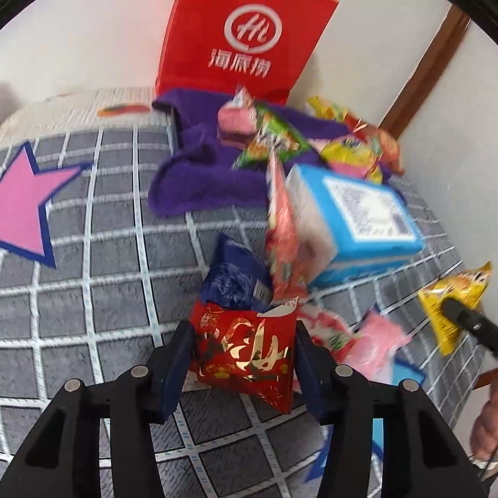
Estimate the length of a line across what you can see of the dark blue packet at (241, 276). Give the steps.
Real size ≈ 4.5 cm
Endpoints: (209, 266), (271, 286)
Size in the image = √((271 − 209)² + (286 − 266)²) = 65 px
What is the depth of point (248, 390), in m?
0.094
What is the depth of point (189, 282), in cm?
16.0
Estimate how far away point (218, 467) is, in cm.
9.8
